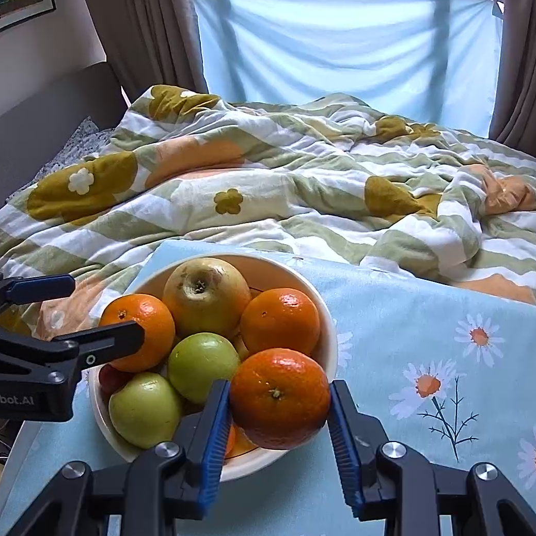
What width must the gripper clear to close on the mandarin at [280, 392]?
approximately 37 mm

Depth-wise, which is further back, the mandarin at [280, 392] or the blue daisy cloth?
the blue daisy cloth

